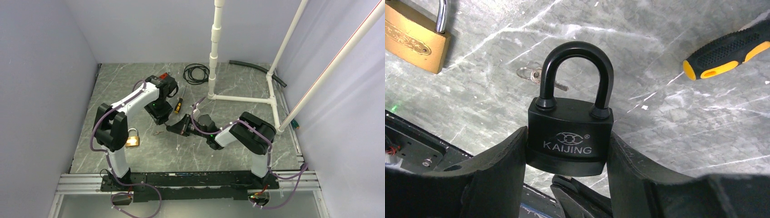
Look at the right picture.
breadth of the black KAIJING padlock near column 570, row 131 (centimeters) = 5.3
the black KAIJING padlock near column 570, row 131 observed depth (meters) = 0.119
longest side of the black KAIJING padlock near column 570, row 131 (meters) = 0.085
